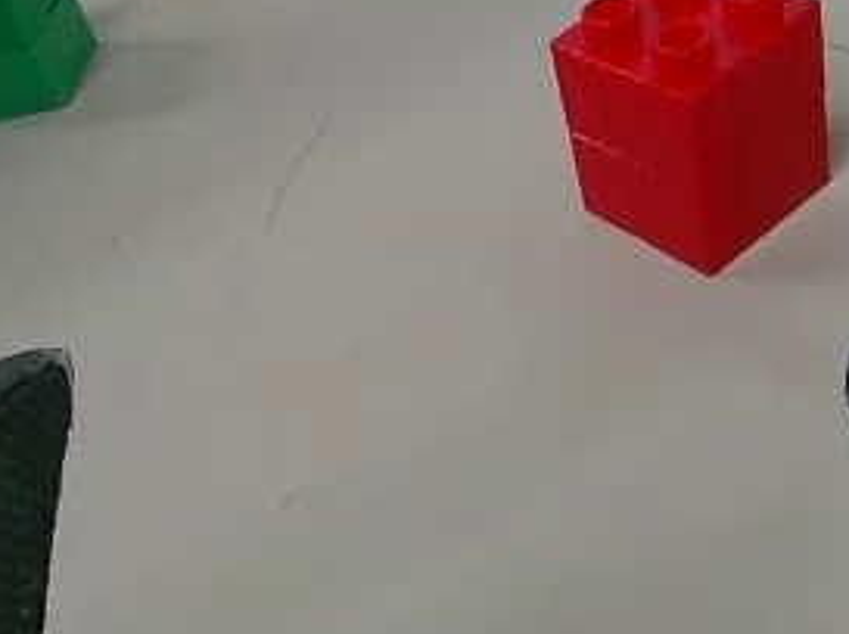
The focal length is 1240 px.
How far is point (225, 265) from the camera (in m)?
0.232
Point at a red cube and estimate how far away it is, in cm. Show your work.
Location: (688, 73)
Opposite edges: (567, 117), (825, 103)
Apparent size = sqrt((825 - 567)^2 + (117 - 103)^2) = 258 px
True size: about 3.9 cm
Depth = focal length * true size / apparent size = 1240 * 3.9 / 258 = 18.7 cm
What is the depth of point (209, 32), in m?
0.307
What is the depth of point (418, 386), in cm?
19.4
